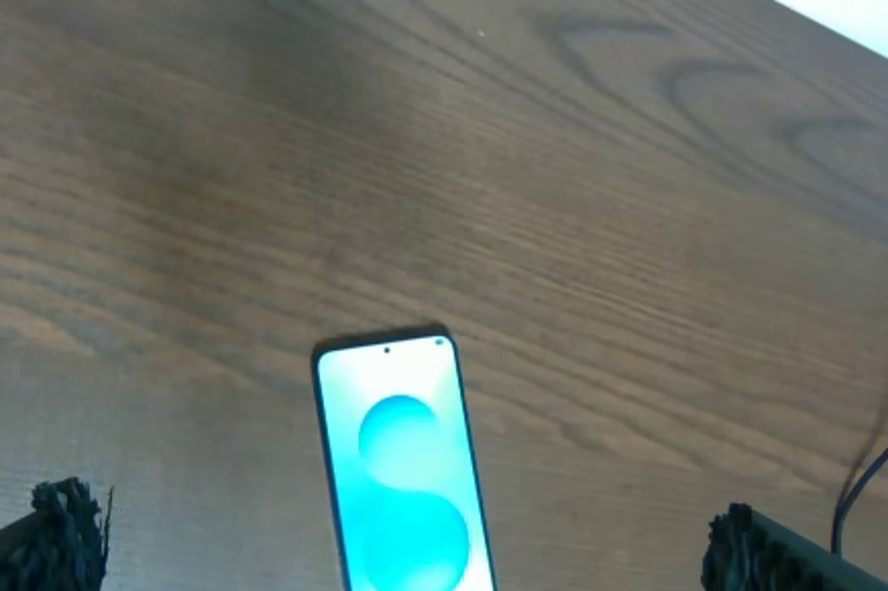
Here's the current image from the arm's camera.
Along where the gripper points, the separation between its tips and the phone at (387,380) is 8 inches.
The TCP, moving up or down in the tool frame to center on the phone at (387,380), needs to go 4 inches down.
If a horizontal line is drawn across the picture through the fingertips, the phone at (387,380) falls above it.
